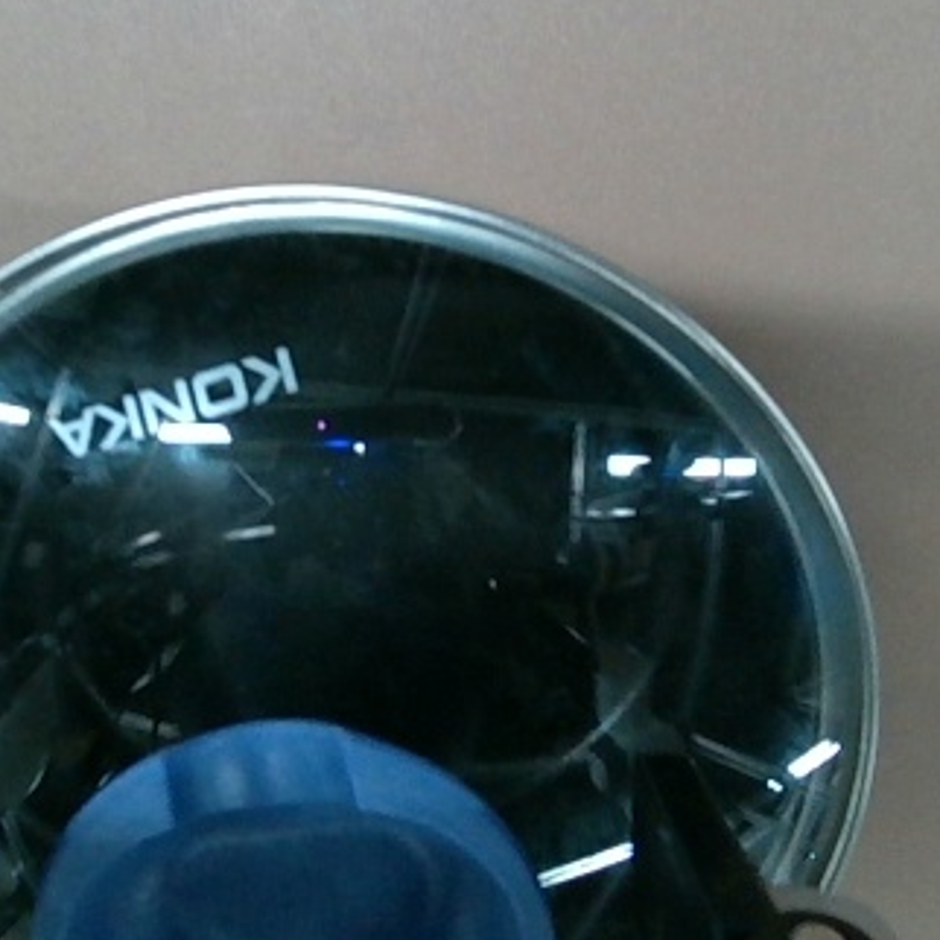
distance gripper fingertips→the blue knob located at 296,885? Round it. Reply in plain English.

The blue knob located at 296,885 lies roughly 3cm from the fingertips.

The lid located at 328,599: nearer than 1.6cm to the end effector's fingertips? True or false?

False.

